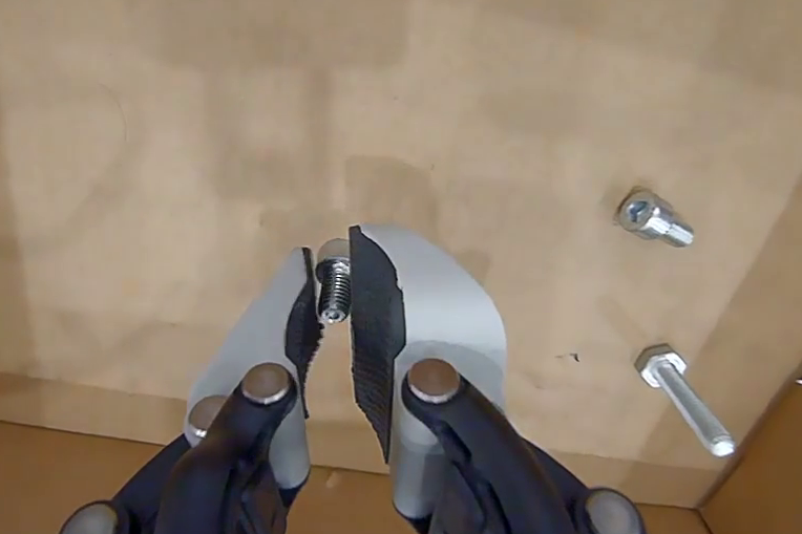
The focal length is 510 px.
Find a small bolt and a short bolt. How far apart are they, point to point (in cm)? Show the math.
Small bolt: pixel (333, 292), depth ≈ 12.5 cm
Short bolt: pixel (653, 219), depth ≈ 13.7 cm
Difference in the image plane ≈ 9.1 cm
Depth difference = 13.7 − 12.5 = 1.2 cm
Straight-line distance = √(difference in the image plane² + depth difference²) = √(9.1² + 1.2²) = 9.2 cm
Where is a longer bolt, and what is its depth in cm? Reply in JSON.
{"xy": [684, 396], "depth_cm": 15.2}
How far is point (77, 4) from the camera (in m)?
0.12
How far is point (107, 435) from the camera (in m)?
0.19
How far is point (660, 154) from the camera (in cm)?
13.8
